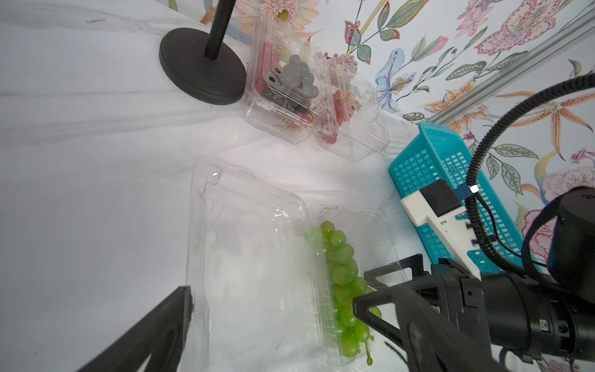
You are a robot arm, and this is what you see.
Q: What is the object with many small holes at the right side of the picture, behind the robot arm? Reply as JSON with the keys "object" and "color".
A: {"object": "basket", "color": "turquoise"}
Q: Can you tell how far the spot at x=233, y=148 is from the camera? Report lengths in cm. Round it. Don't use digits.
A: twenty-six centimetres
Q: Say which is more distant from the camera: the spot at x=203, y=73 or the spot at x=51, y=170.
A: the spot at x=203, y=73
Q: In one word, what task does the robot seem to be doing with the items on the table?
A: Packing
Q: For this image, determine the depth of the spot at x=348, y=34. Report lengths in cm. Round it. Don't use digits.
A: forty-one centimetres
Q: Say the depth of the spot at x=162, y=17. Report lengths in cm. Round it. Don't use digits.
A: twenty-nine centimetres
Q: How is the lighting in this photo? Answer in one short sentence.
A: The lighting is soft and a little dim, but the scene is clear enough to see.
